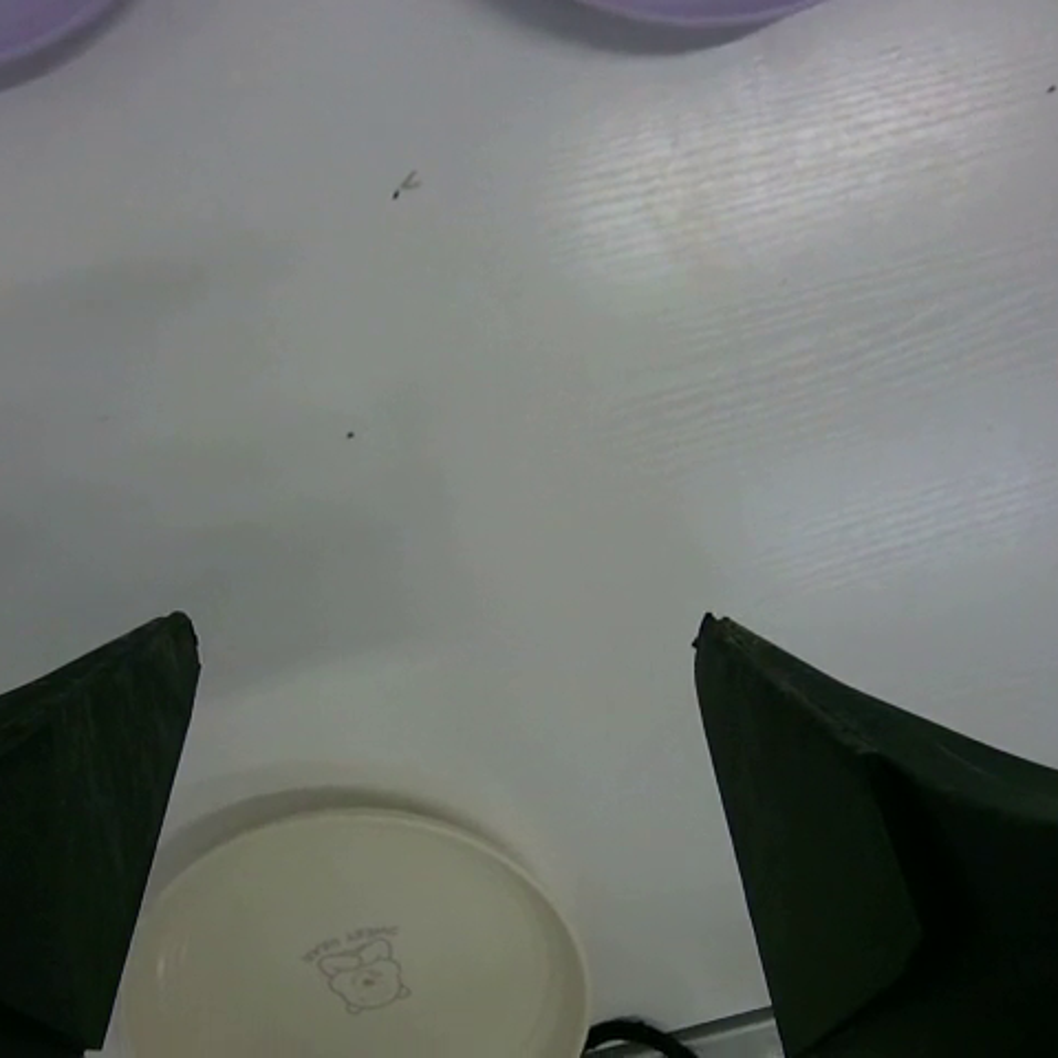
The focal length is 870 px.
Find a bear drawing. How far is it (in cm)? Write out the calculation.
Pixel: (364, 975)
Endpoints: (334, 989), (401, 965)
Size in pixels = √((401 − 334)² + (989 − 965)²) = 71 px
True size ≈ 3.2 cm
Distance from the camera = focal length × true size / size in pixels = 870 × 3.2 / 71 = 39.2 cm
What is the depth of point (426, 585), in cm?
33.2
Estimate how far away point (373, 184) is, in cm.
28.8
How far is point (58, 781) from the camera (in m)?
0.10
